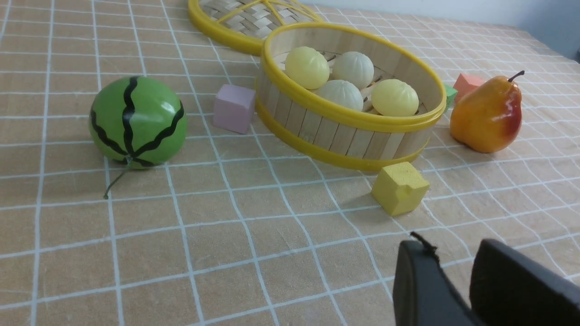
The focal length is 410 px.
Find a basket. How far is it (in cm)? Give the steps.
Pixel: (361, 141)
Edges: (260, 69), (433, 126)
Span in pixels = sqrt((433 - 260)**2 + (126 - 69)**2) = 182 px
Real span ~ 19.5 cm
Distance from the camera = focal length * real span / span in pixels = 410 * 19.5 / 182 = 43.9 cm
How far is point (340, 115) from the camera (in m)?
0.392
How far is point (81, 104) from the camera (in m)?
0.406
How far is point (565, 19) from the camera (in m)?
1.115
